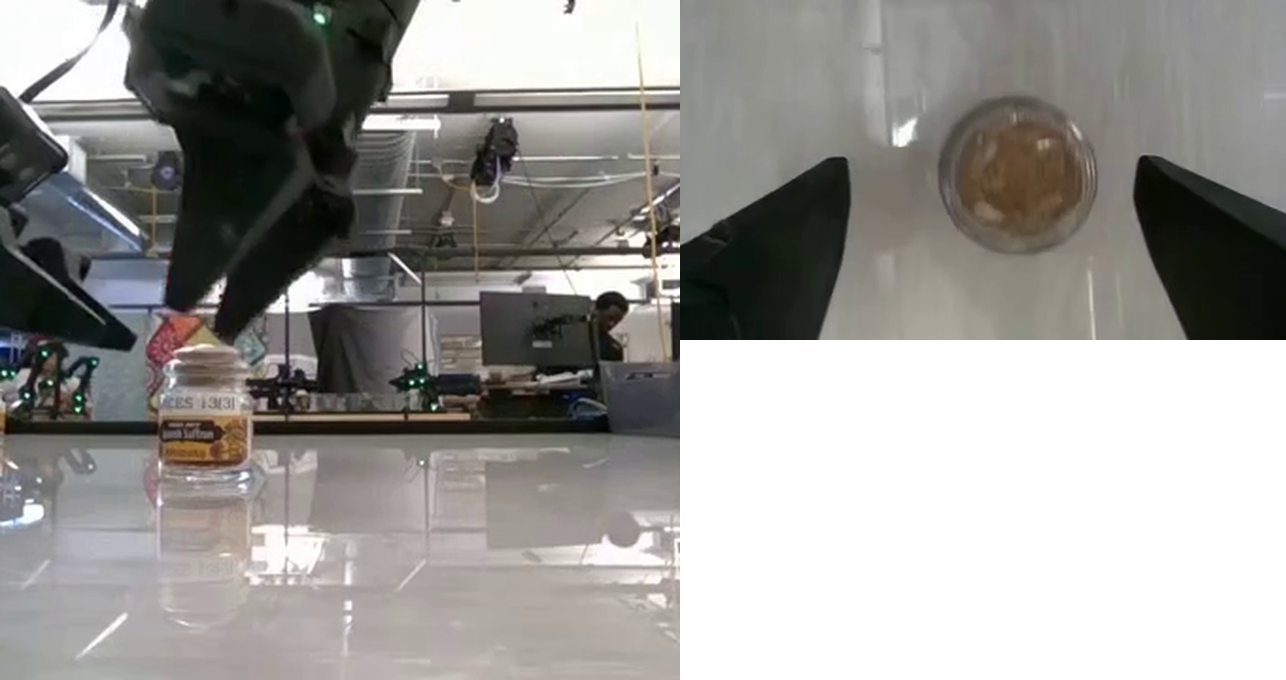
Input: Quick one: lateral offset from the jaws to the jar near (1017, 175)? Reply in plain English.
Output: Close to 0.4 cm right.
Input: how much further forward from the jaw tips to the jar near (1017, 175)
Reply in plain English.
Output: Around 0.8 cm to go.
